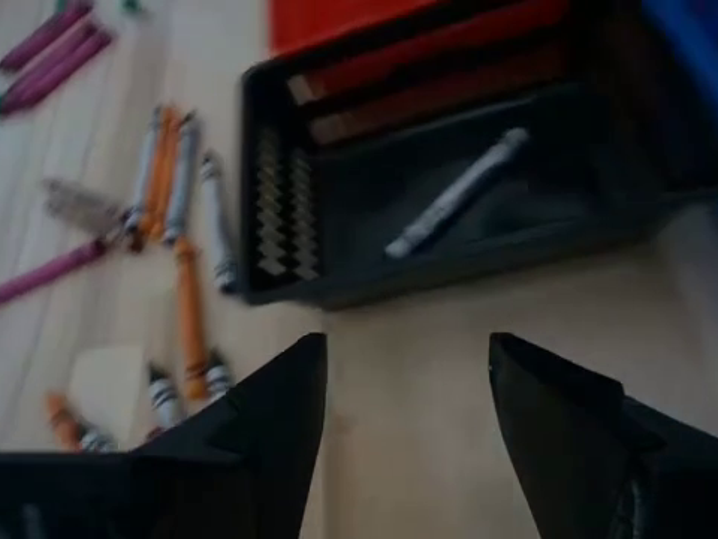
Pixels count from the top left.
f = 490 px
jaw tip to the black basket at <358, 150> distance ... 154 mm.
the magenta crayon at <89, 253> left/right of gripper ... Left.
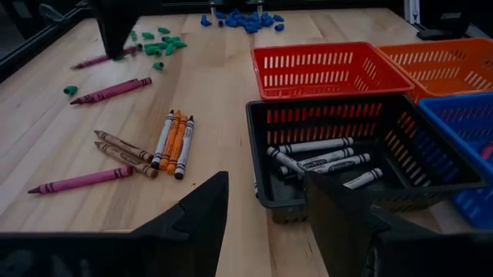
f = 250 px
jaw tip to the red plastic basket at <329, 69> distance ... 270 mm.
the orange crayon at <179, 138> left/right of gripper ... Left.
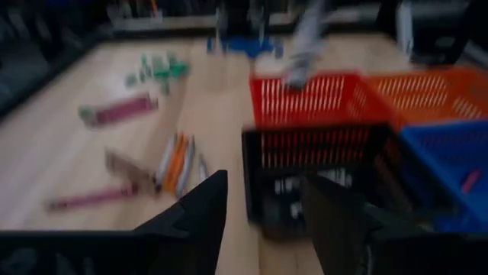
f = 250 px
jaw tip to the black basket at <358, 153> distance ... 204 mm.
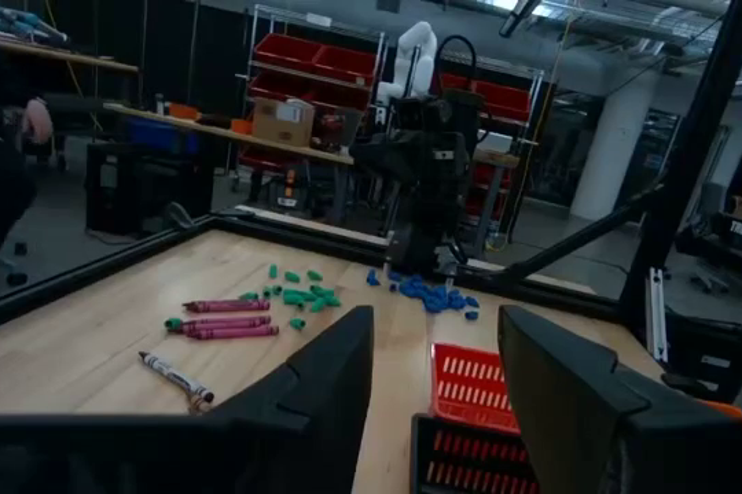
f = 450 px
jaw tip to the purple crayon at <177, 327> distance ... 418 mm.
